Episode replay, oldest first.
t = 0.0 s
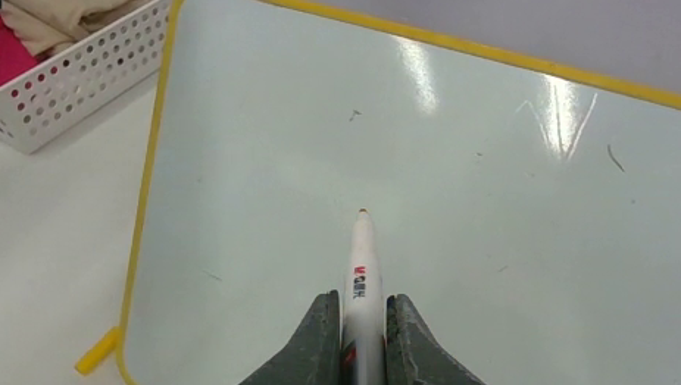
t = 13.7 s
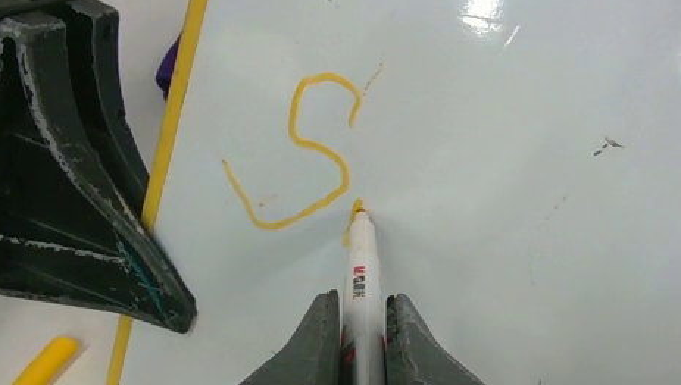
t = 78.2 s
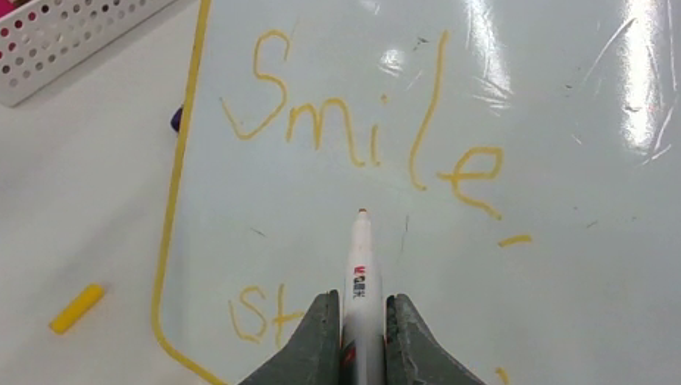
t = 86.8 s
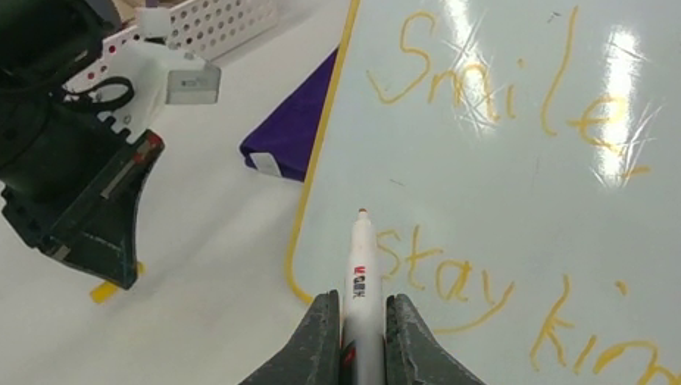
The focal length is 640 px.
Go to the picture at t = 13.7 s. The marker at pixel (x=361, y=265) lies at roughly 16.7 centimetres from the camera.
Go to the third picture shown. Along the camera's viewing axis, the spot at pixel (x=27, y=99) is 64.1 centimetres out.
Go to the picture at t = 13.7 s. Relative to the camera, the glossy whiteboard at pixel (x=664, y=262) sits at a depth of 16.7 centimetres.
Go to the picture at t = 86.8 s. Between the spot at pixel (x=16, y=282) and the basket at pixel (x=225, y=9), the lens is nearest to the spot at pixel (x=16, y=282).
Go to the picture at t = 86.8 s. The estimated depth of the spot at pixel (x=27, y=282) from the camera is 52.2 centimetres.
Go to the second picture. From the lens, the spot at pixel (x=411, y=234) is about 19.5 centimetres away.
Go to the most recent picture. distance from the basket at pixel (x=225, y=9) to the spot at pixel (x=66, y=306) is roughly 38.7 centimetres
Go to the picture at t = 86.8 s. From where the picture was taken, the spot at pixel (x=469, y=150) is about 39.0 centimetres away.
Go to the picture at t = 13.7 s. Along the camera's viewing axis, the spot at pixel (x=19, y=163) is 21.8 centimetres out.
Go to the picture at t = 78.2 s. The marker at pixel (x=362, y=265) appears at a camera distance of 16.8 centimetres.
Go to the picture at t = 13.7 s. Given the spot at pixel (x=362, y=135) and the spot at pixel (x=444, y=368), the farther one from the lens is the spot at pixel (x=362, y=135).
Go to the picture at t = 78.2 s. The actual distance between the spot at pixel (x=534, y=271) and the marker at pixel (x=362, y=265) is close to 14.6 centimetres.
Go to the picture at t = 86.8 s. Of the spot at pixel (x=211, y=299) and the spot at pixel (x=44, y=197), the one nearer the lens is the spot at pixel (x=44, y=197).
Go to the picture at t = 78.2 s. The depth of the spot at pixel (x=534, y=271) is 28.6 centimetres.
